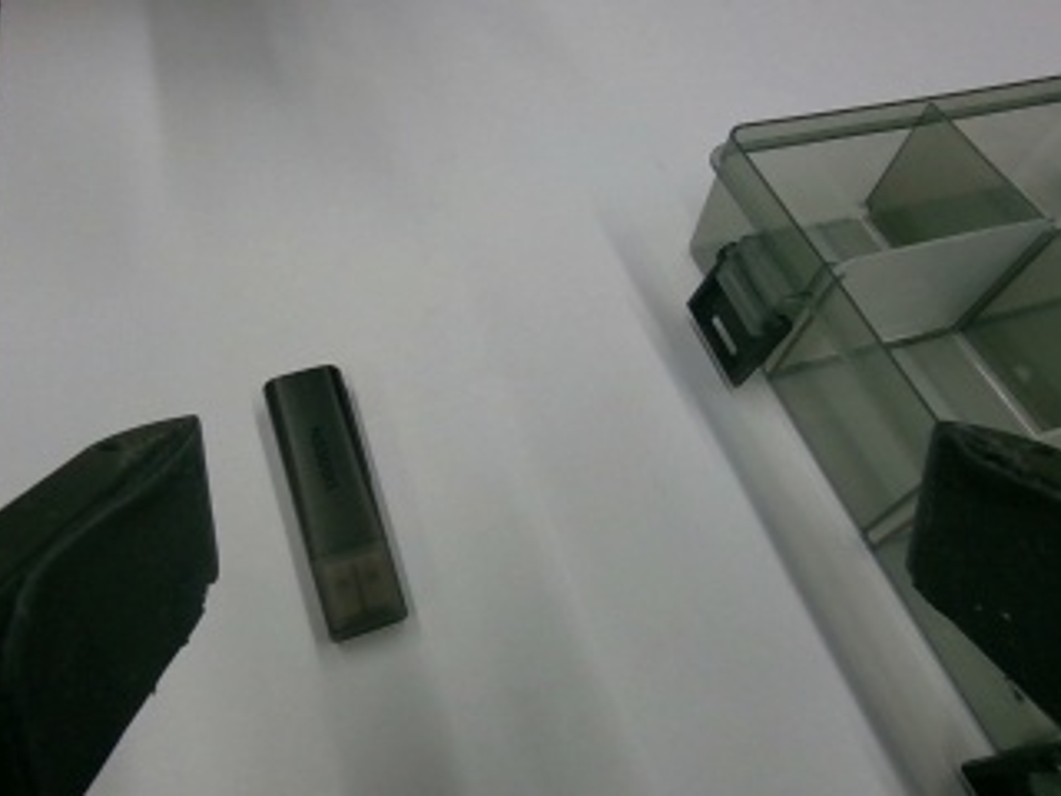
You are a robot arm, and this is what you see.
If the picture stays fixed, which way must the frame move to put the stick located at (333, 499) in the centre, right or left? left
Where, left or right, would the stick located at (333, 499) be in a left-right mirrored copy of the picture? right
